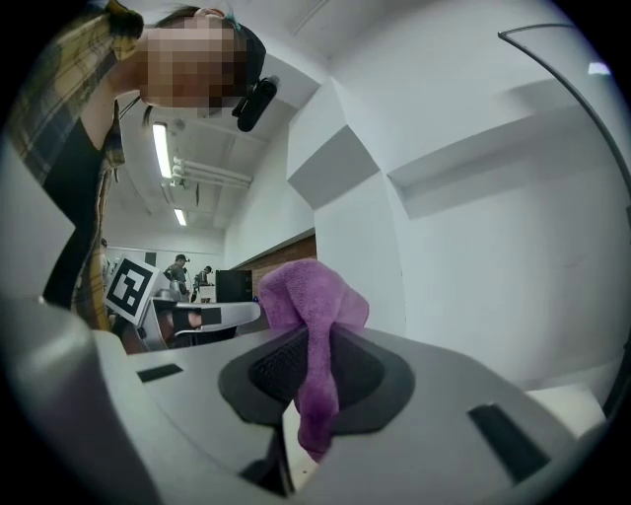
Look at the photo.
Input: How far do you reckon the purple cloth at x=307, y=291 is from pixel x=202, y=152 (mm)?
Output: roughly 3095 mm
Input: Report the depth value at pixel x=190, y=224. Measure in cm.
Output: roughly 385.2 cm
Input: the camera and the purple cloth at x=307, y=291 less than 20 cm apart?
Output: yes
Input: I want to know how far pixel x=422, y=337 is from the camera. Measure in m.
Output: roughly 0.456 m
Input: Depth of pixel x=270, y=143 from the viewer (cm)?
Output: roughly 183.9 cm
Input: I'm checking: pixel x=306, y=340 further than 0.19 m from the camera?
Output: no
